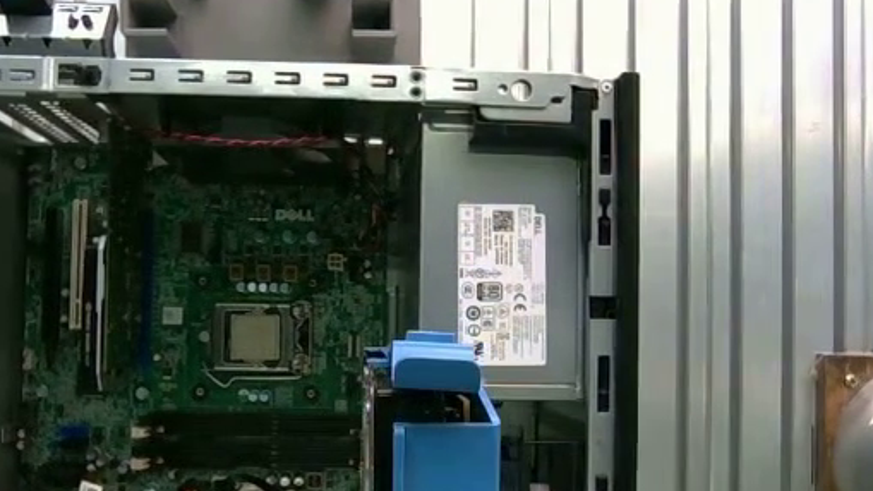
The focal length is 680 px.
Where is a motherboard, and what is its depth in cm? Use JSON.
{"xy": [208, 297], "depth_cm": 45.9}
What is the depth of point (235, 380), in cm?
45.6
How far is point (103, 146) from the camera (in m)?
0.455
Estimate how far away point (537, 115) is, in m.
0.316
